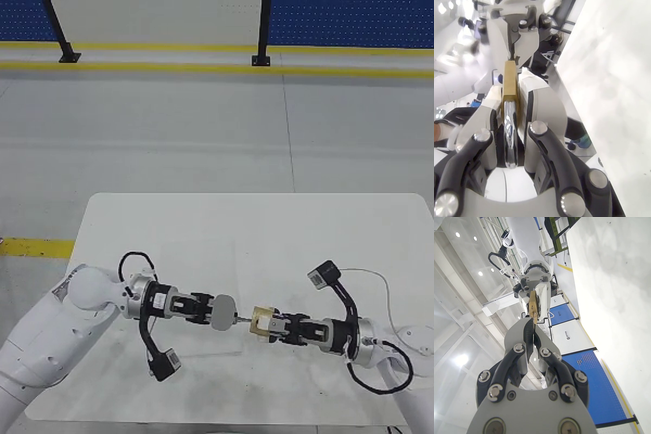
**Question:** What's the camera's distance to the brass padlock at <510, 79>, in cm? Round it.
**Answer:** 11 cm.

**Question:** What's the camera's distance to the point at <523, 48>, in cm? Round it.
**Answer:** 17 cm.

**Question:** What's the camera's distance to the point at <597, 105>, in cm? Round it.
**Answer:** 36 cm.

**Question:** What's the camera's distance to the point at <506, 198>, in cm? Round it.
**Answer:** 31 cm.

